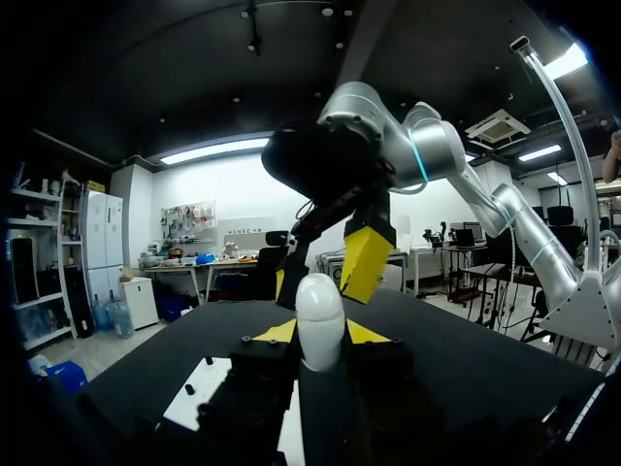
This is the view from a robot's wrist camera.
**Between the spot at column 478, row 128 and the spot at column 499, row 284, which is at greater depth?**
The spot at column 478, row 128.

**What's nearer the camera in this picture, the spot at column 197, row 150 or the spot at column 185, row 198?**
The spot at column 197, row 150.

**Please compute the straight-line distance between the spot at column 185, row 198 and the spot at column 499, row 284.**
Around 4.07 m.

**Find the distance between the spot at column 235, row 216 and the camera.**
Around 2.96 m.

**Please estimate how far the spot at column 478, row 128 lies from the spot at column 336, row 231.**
Around 2.87 m.

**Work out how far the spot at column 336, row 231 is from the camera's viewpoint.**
Around 3.02 m.

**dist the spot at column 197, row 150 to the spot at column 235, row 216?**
Around 1.24 m.

